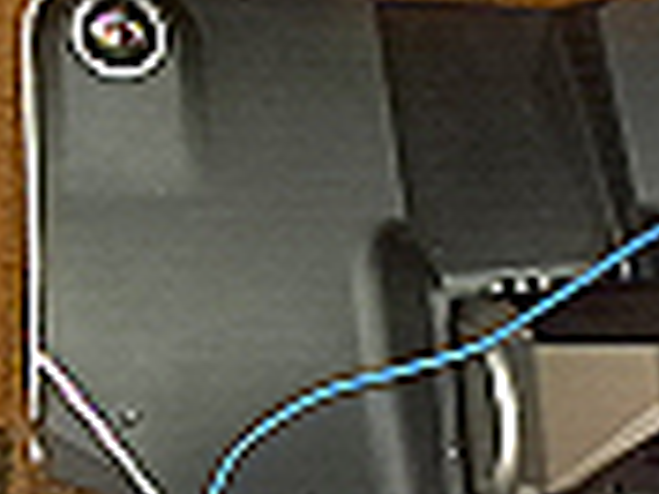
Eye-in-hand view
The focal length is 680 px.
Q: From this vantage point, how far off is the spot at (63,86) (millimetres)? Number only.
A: 427
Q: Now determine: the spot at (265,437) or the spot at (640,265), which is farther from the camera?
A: spot at (640,265)
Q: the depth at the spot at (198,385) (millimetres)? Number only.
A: 417
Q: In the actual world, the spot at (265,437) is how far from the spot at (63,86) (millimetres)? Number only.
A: 244
